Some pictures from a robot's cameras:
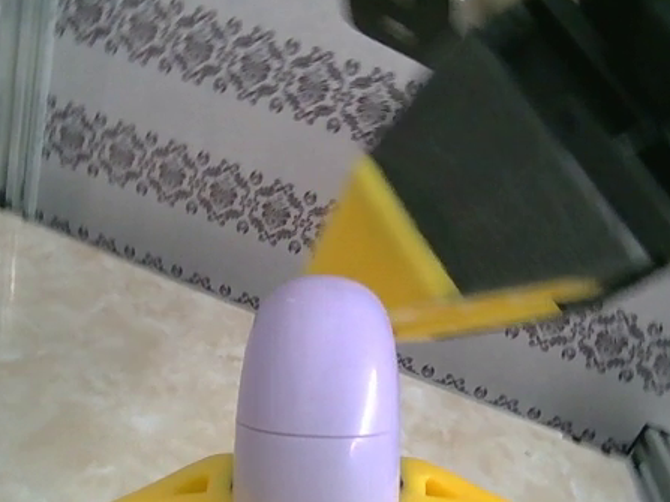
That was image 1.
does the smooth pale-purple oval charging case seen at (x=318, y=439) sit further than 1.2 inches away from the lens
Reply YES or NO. YES
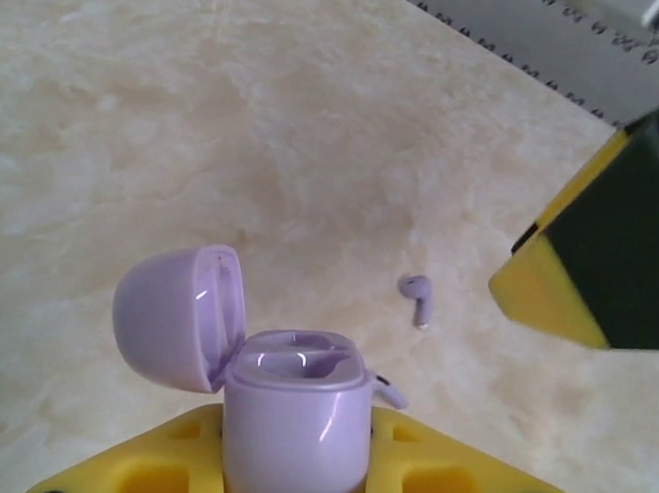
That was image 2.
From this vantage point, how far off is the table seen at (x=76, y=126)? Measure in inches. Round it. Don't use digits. Twelve inches
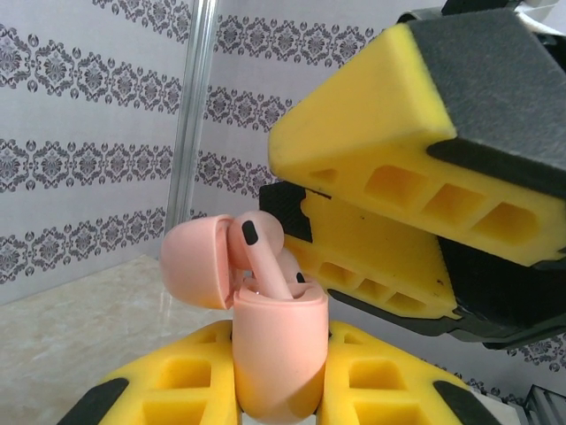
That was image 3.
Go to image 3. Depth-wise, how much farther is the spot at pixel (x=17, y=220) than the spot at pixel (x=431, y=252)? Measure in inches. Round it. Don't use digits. Fifteen inches
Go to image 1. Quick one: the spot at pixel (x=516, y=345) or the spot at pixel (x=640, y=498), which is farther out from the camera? The spot at pixel (x=516, y=345)
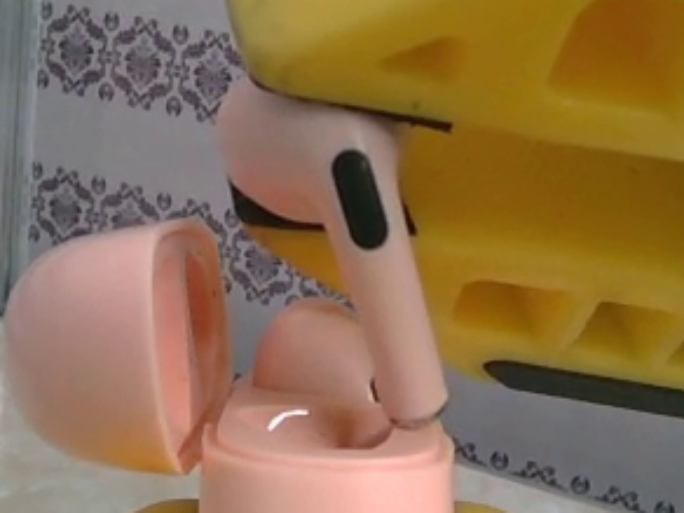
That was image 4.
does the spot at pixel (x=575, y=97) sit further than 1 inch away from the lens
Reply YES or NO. YES
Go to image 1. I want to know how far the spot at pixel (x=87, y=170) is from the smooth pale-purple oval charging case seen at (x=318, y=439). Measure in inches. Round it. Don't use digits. Twenty-five inches
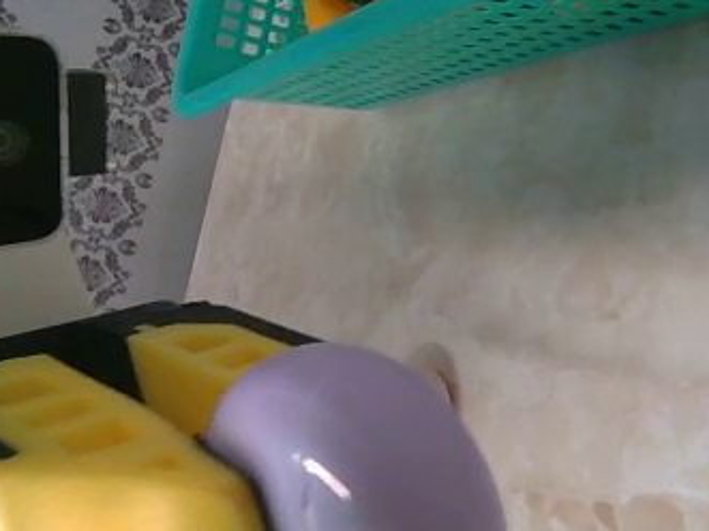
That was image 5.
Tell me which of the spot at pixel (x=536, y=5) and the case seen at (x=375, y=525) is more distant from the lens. The spot at pixel (x=536, y=5)
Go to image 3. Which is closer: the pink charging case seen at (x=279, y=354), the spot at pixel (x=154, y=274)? The pink charging case seen at (x=279, y=354)
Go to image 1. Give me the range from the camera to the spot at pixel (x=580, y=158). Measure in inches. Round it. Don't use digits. Five inches
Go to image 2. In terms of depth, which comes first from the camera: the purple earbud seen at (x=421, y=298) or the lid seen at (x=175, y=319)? The lid
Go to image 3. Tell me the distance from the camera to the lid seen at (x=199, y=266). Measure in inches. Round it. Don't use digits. Three inches
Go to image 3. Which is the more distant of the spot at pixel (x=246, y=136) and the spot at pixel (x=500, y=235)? The spot at pixel (x=246, y=136)
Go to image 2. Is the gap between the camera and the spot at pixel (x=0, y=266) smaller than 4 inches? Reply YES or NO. NO
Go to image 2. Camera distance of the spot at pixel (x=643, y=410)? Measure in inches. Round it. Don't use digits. Thirteen inches
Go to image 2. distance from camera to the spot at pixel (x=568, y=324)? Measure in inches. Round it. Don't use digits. Six inches
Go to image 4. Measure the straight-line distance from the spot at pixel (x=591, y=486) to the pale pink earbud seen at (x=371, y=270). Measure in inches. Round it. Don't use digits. Twenty-six inches
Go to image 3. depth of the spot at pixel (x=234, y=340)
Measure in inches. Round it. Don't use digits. Three inches
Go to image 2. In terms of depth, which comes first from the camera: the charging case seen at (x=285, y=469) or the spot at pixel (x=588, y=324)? The charging case seen at (x=285, y=469)
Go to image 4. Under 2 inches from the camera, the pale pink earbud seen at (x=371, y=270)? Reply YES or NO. NO
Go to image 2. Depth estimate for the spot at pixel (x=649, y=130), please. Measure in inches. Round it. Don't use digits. Five inches
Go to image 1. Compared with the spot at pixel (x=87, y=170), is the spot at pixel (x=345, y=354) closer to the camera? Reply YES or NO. YES
